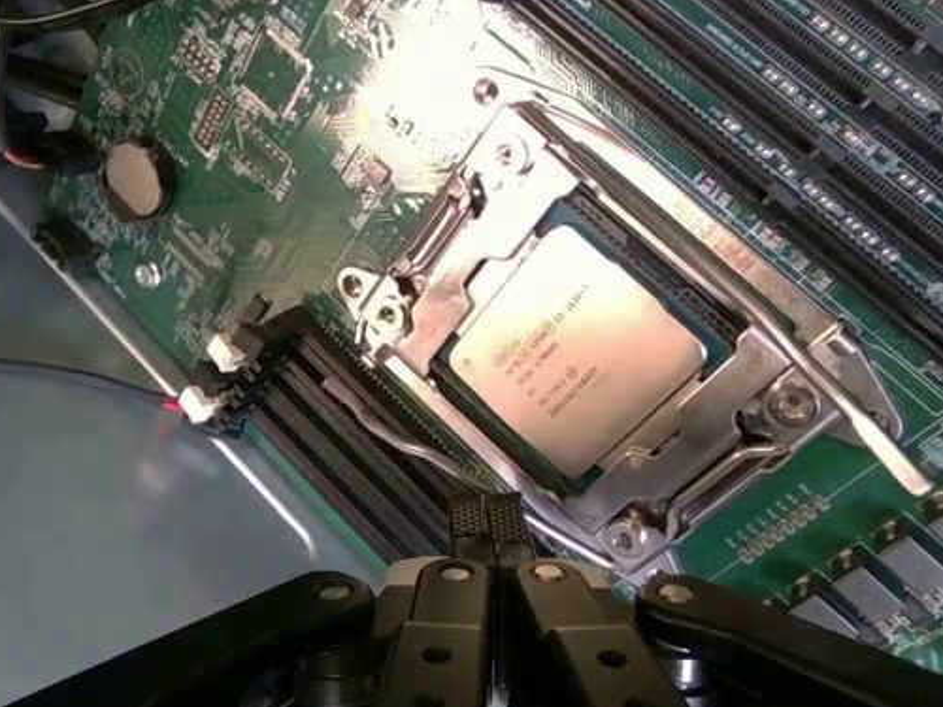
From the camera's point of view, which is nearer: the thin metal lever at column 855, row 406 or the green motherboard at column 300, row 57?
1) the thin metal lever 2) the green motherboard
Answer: 1
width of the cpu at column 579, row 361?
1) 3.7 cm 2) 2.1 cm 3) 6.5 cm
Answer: 1
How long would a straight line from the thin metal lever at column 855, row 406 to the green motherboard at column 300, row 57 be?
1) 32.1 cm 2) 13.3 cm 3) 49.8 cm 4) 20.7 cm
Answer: 2
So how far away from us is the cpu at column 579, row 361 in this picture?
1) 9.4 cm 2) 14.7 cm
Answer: 2
